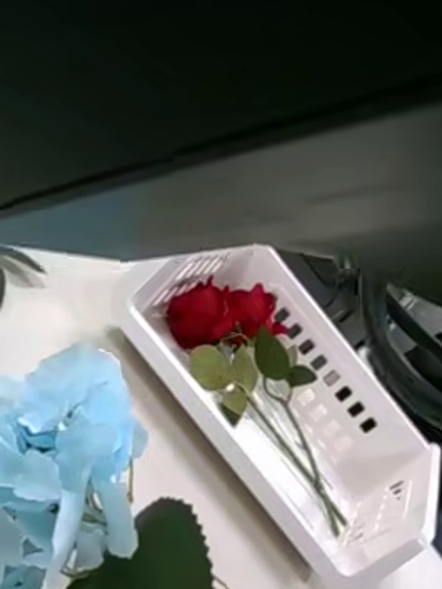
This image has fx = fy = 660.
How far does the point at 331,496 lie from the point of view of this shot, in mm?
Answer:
About 724 mm
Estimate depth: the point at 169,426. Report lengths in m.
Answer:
About 0.597 m
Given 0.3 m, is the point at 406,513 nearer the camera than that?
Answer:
No
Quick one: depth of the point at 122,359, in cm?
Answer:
About 61.6 cm
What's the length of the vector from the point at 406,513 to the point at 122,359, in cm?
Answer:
About 32.2 cm
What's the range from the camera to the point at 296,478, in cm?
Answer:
About 69.7 cm
